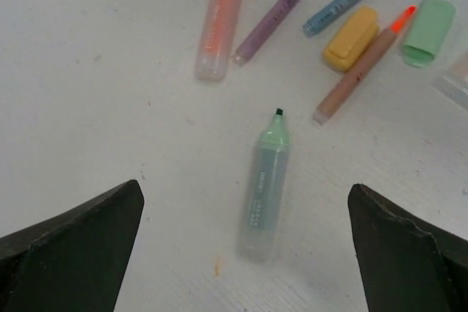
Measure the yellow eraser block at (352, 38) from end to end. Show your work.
True span ≈ 4.8 cm
Edge pixels: (331, 66), (375, 10)
Span in the image = √((375 − 331)² + (66 − 10)²) = 71 px
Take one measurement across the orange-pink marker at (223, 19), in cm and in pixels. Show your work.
True span ≈ 2.3 cm
Edge pixels: (206, 16), (236, 22)
Span in the image = √((236 − 206)² + (22 − 16)²) = 31 px
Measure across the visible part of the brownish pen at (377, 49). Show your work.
True span ≈ 10.7 cm
Edge pixels: (316, 121), (414, 6)
Span in the image = √((414 − 316)² + (121 − 6)²) = 151 px
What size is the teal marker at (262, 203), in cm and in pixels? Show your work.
True span ≈ 10.3 cm
Edge pixels: (253, 257), (279, 110)
Span in the image = √((279 − 253)² + (257 − 110)²) = 149 px
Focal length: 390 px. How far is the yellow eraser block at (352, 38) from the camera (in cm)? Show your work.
Distance = focal length × true span / span in the image = 390 × 4.8 / 71 = 26.4 cm
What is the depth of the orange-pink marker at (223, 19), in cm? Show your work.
Distance = focal length × true span / span in the image = 390 × 2.3 / 31 = 28.9 cm
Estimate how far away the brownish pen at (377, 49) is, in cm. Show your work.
Distance = focal length × true span / span in the image = 390 × 10.7 / 151 = 27.6 cm
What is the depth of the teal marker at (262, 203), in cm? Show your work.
Distance = focal length × true span / span in the image = 390 × 10.3 / 149 = 27.0 cm
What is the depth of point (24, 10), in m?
0.353
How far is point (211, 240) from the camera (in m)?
0.274
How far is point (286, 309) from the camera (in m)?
0.254
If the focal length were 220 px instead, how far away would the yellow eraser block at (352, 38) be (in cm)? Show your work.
Distance = focal length × true span / span in the image = 220 × 4.8 / 71 = 14.9 cm
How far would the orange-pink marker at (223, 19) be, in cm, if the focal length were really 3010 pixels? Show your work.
Distance = focal length × true span / span in the image = 3010 × 2.3 / 31 = 223.3 cm
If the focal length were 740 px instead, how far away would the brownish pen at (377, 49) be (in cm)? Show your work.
Distance = focal length × true span / span in the image = 740 × 10.7 / 151 = 52.4 cm
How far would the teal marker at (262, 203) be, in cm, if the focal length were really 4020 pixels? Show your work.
Distance = focal length × true span / span in the image = 4020 × 10.3 / 149 = 277.9 cm
